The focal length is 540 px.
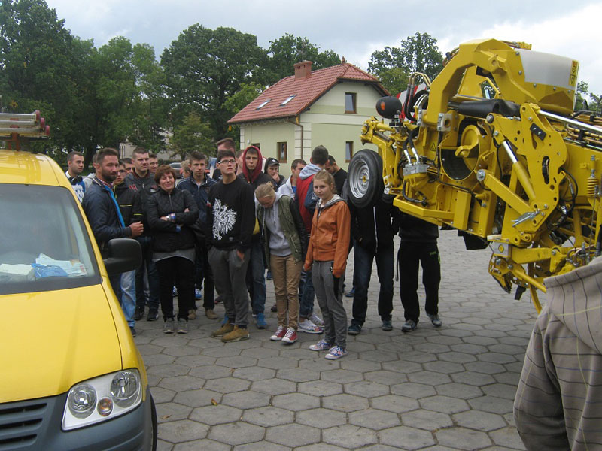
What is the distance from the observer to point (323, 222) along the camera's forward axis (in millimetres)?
5777

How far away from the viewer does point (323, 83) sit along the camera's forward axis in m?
36.0

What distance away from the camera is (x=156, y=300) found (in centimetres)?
722

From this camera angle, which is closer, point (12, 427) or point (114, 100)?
point (12, 427)

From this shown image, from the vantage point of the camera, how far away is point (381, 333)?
21.5 ft

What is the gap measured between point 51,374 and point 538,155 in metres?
3.64

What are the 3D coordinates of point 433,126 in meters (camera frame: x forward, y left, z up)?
(5.37, -1.33, 0.99)

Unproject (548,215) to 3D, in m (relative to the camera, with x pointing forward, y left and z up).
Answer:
(4.09, -1.89, 0.08)

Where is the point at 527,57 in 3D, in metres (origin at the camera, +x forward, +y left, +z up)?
(4.51, -1.90, 1.41)

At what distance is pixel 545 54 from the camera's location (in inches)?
181

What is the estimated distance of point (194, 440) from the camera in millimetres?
3912

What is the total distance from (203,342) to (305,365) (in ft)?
4.66

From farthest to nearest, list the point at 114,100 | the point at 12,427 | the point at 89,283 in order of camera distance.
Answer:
the point at 114,100 > the point at 89,283 > the point at 12,427

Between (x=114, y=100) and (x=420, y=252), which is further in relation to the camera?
(x=114, y=100)

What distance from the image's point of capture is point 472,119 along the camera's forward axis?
496 centimetres

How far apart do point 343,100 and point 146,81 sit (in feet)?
101

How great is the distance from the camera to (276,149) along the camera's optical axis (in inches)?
1453

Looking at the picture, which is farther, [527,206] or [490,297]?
[490,297]

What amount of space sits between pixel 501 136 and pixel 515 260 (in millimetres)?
1040

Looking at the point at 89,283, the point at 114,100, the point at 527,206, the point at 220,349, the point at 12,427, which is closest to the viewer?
the point at 12,427

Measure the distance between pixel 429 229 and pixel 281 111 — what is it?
99.8ft

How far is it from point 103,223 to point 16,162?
1667 mm

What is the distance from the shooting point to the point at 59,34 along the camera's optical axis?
160ft
